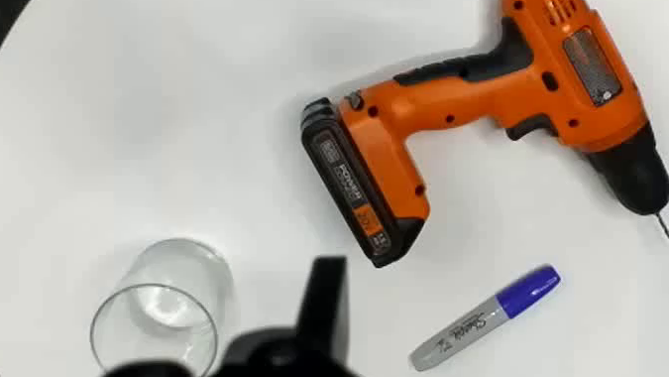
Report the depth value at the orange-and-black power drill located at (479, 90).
48.0 centimetres

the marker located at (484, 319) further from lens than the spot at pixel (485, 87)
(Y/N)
Y

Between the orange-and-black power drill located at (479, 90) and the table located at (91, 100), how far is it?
27.0 centimetres

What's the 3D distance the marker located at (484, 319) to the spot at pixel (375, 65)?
21.2 centimetres

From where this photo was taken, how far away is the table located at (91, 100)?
53.0 centimetres

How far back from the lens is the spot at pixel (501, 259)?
56.1 centimetres

